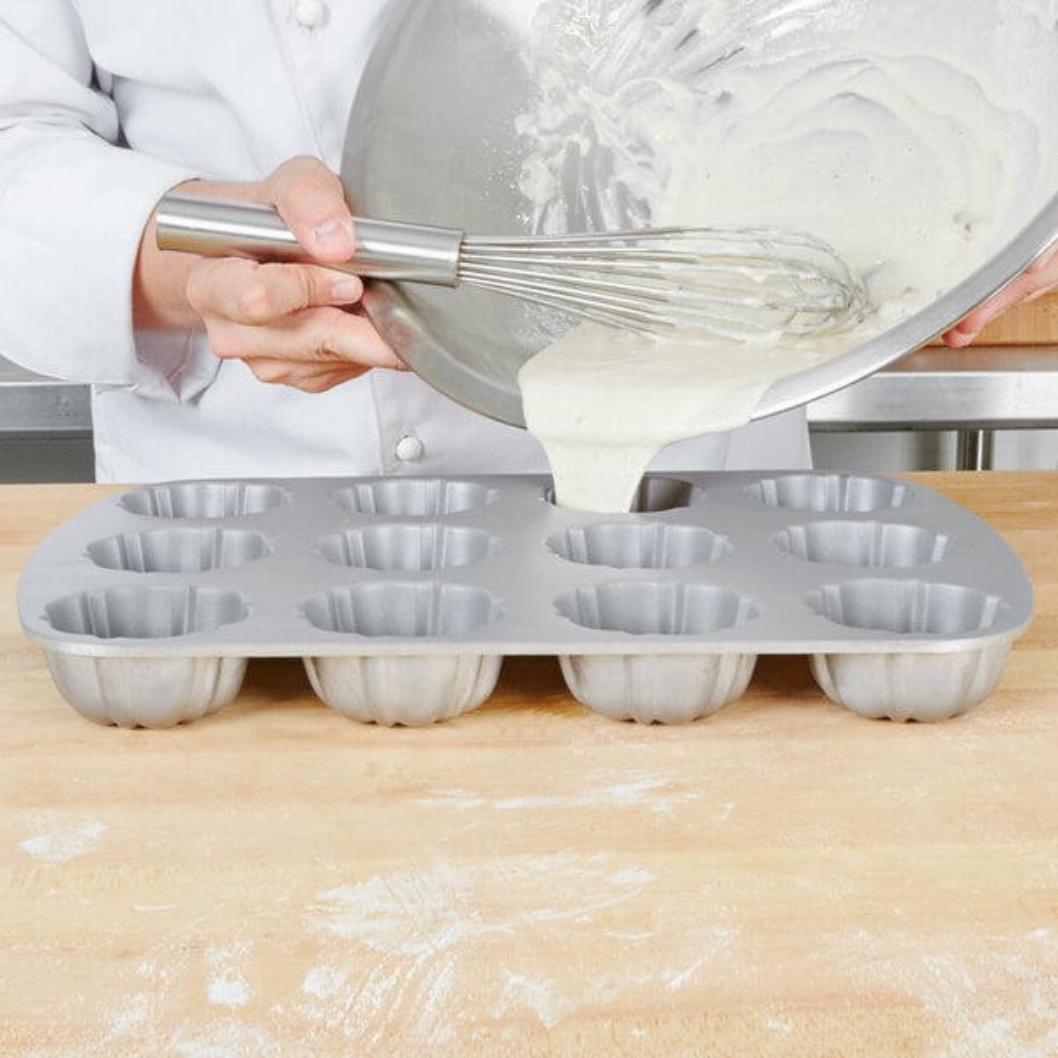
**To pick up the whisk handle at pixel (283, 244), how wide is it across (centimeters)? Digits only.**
1.9

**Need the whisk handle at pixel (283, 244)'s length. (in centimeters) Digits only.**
11.9

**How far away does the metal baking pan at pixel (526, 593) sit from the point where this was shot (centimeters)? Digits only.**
94.5

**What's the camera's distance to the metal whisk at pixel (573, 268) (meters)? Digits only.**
1.079

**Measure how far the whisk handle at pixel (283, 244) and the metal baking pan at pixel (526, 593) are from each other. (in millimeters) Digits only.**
178

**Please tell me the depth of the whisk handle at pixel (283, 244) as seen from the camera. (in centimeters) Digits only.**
100.5

